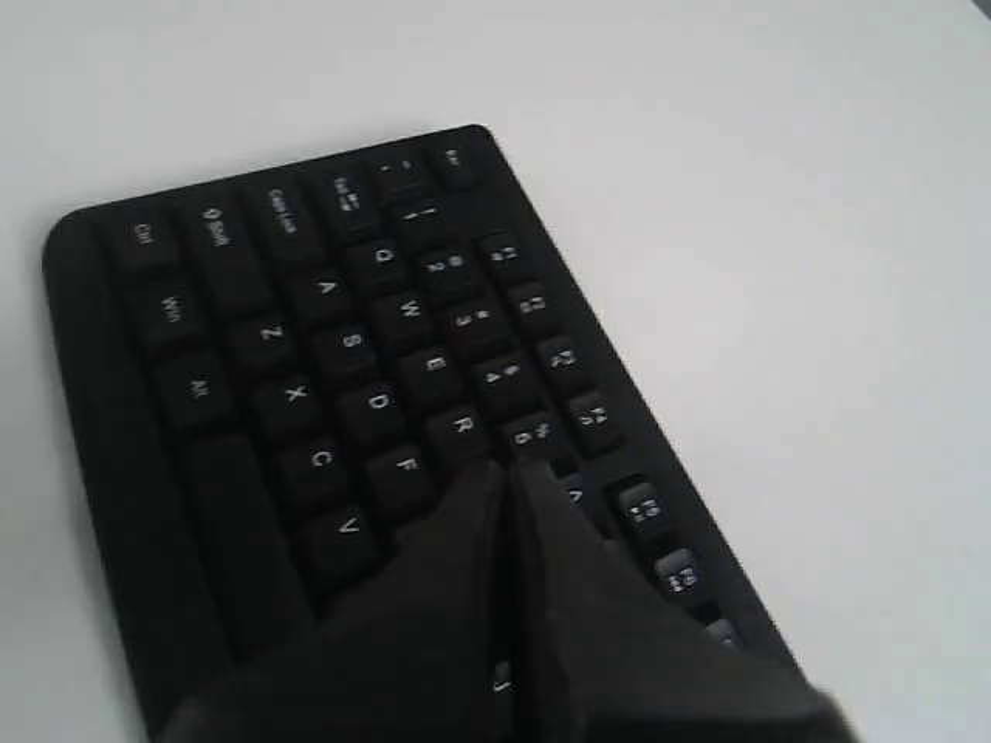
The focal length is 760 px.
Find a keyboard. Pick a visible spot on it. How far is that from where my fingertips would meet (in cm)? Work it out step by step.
Where the fingertips would meet: at (504, 555), depth ≈ 12.0 cm
Keyboard: at (294, 341), depth ≈ 20.7 cm
Forward = object depth − fingertip depth = 20.7 − 12.0 = 8.7 cm
Right of the fingertips ≈ -5.5 cm
Down from the fingertips ≈ -3.4 cm
Straight-line distance = √(forward² + right² + down²) = √(8.7² + (-5.5)² + (-3.4)²) = 10.8 cm
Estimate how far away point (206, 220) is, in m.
0.216
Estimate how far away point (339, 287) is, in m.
0.216
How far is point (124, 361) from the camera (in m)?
0.197
